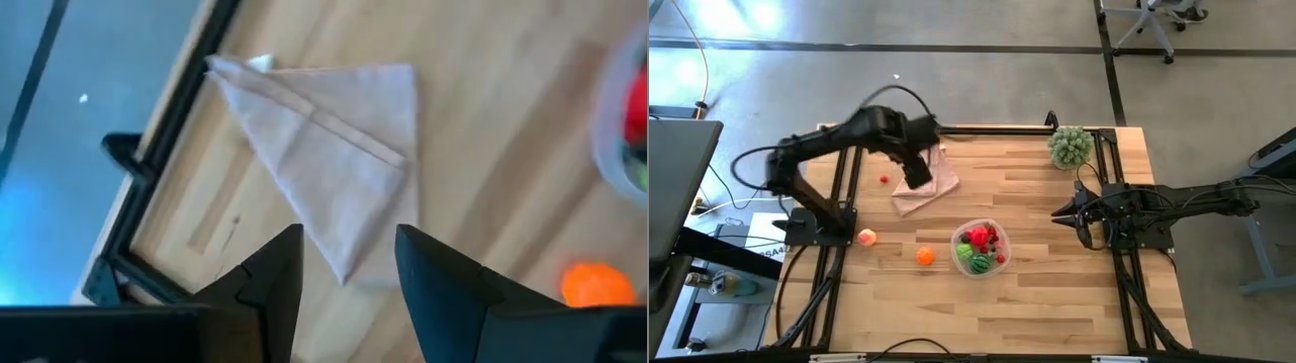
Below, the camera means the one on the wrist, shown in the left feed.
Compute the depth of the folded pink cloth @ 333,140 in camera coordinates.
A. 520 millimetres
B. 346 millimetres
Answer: B
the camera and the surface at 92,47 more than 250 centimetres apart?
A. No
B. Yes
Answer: A
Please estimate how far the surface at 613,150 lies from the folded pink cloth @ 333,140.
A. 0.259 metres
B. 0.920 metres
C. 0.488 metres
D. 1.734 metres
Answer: A
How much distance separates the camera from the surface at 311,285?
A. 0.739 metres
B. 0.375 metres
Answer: B
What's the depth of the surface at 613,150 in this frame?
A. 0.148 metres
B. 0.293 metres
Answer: B
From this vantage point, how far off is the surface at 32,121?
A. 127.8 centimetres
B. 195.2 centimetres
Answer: A
